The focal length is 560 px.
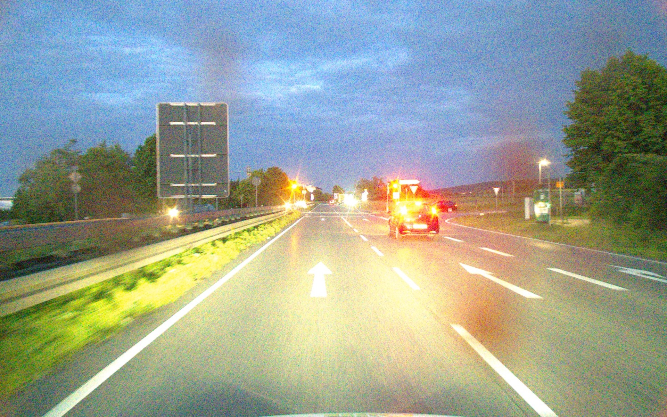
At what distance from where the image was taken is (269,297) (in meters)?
8.82

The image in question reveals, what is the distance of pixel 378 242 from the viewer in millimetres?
20712

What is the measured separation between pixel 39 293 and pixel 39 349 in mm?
1033

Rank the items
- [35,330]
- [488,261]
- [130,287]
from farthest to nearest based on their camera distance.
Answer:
1. [488,261]
2. [130,287]
3. [35,330]

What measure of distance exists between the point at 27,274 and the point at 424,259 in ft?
33.2

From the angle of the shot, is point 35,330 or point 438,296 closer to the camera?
point 35,330

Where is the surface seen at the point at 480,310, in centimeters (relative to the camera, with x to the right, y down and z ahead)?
(199, 141, 788)

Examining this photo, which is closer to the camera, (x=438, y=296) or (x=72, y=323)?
(x=72, y=323)

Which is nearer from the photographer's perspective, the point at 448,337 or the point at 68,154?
the point at 448,337

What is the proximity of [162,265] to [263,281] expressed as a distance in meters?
1.86

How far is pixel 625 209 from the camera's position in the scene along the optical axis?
25266 mm

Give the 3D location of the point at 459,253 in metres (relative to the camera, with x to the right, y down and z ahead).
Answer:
(3.48, 1.34, 16.15)

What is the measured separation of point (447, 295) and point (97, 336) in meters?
5.43

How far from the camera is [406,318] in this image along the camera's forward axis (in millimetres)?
7360

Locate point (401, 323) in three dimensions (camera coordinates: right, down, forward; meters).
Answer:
(0.78, 1.41, 7.02)

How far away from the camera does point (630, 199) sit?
25310 mm

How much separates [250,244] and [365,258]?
4661mm

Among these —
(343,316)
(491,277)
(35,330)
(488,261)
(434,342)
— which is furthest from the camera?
(488,261)

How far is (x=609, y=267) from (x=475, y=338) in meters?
8.19

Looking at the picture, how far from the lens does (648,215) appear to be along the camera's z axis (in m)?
22.0

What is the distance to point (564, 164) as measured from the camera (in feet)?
163

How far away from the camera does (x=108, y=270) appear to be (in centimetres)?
751

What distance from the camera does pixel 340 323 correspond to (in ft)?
23.0
